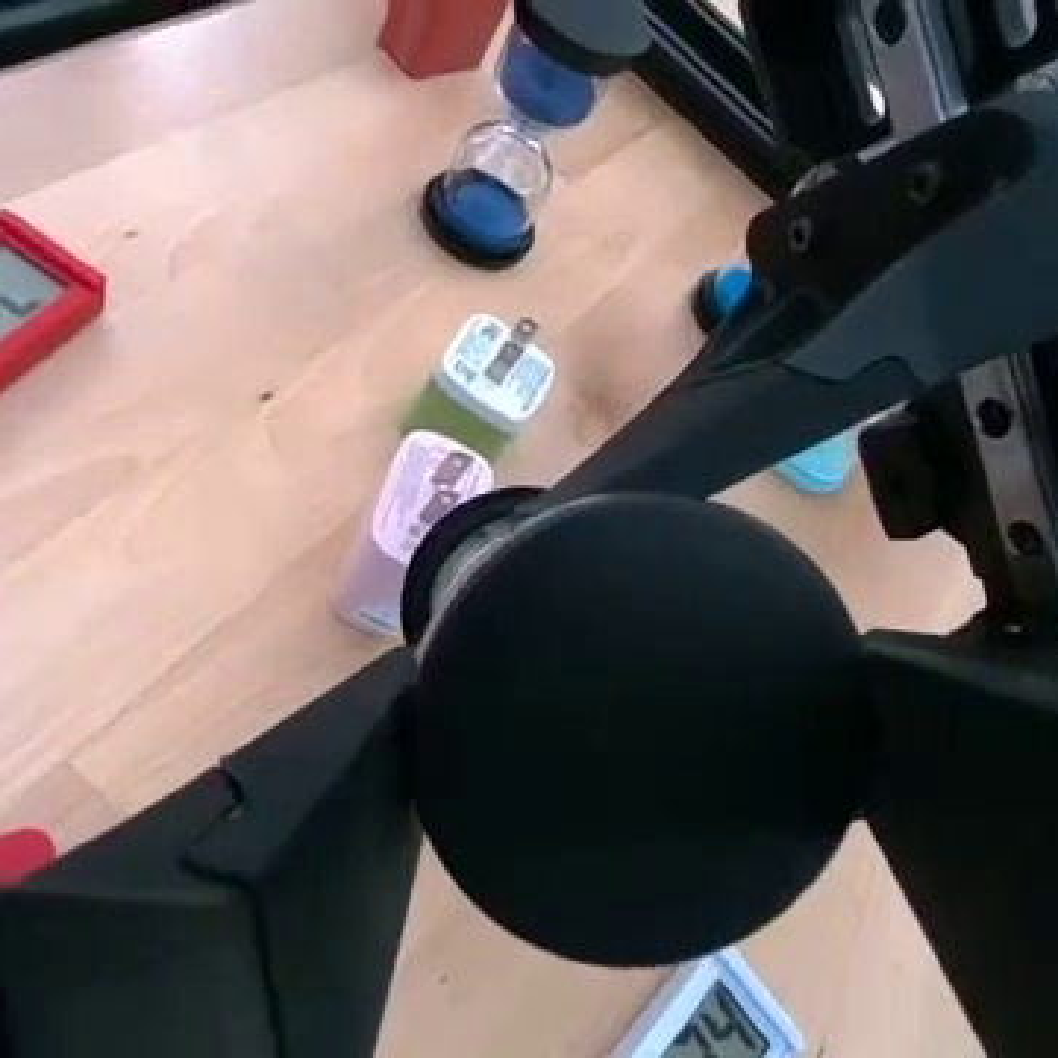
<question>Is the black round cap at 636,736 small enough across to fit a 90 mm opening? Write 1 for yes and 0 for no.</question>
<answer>1</answer>
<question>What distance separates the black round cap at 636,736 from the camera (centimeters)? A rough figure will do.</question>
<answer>approximately 9 cm</answer>
